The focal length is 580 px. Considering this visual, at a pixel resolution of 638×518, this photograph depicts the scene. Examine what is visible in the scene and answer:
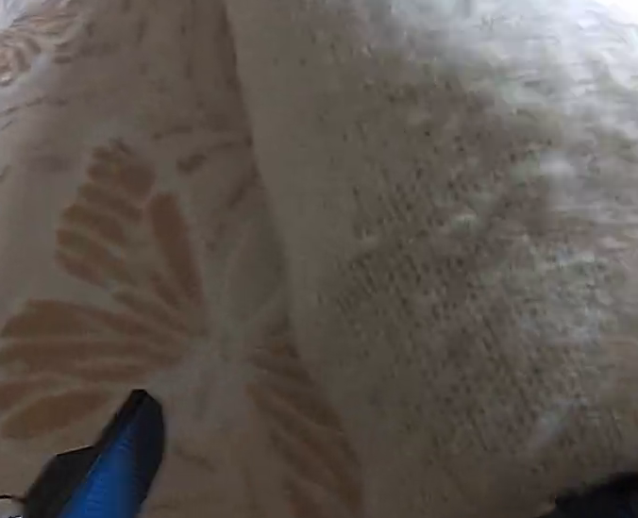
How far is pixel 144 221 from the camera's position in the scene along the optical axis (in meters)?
0.17

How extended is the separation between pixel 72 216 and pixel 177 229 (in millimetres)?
35

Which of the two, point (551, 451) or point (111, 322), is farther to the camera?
point (111, 322)

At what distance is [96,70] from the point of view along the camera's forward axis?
0.20 m

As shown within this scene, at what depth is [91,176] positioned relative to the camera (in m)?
0.17

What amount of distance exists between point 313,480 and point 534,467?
71 mm

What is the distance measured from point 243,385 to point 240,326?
16 millimetres

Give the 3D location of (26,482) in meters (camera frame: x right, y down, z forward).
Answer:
(-0.080, 0.061, 0.136)

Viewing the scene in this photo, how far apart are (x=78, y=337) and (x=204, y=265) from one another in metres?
0.04

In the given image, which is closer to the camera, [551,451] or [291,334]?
[551,451]

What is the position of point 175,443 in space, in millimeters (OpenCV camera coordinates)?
(-37, 48, 141)

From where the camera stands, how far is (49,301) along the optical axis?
154 mm

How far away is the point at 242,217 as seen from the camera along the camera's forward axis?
0.540ft

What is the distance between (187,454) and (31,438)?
45 mm

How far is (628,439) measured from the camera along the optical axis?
7.8cm

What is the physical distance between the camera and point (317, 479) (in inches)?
5.48

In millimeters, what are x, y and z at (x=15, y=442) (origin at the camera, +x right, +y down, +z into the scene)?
(-84, 51, 139)

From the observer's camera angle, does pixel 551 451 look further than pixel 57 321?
No

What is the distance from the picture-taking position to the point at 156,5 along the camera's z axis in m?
0.21

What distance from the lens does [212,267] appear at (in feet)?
0.52

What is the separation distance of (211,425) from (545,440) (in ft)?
0.29
